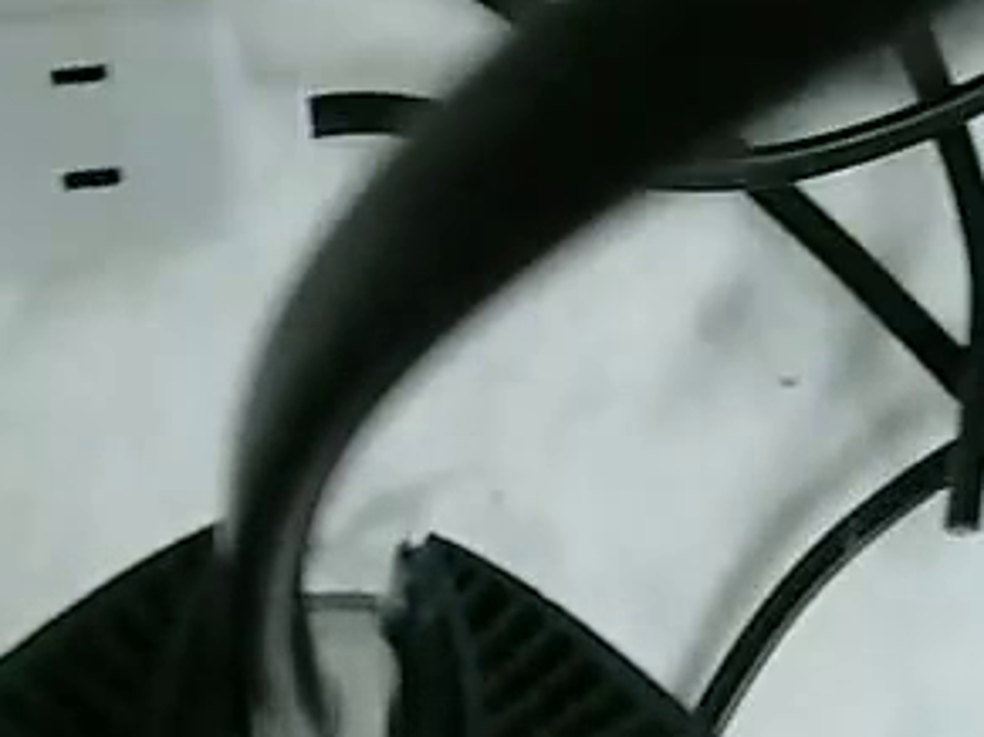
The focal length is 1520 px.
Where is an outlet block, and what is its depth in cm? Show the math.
Location: (21, 147)
Edges: (23, 15), (39, 278)
Apparent size = √((39 - 23)² + (278 - 15)²) = 263 px
Real size ≈ 3.2 cm
Distance = focal length × real size / apparent size = 1520 × 3.2 / 263 = 18.5 cm
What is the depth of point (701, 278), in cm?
19.6
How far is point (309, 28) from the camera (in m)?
0.192
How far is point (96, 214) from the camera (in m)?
0.191
